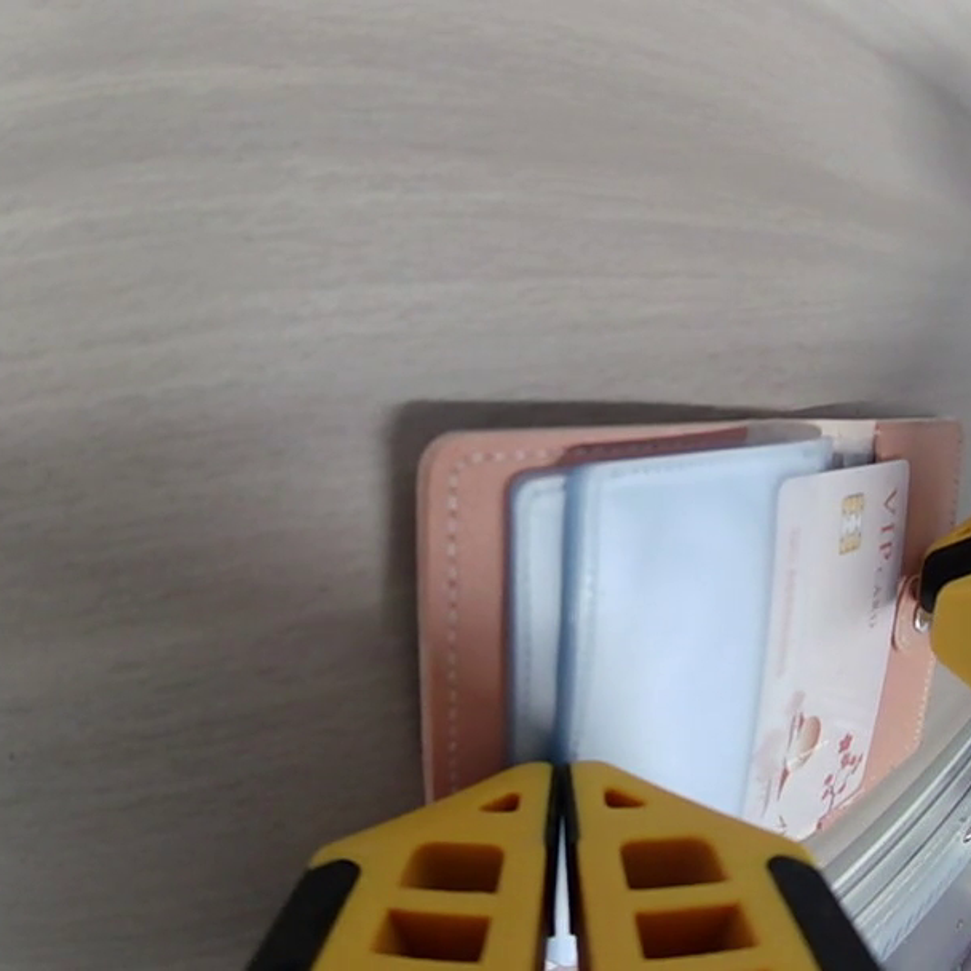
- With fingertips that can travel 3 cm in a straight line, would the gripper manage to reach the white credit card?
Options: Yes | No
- No
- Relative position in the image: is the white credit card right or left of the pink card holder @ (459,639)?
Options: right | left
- right
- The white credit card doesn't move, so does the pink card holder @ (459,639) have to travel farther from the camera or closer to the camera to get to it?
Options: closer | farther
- farther
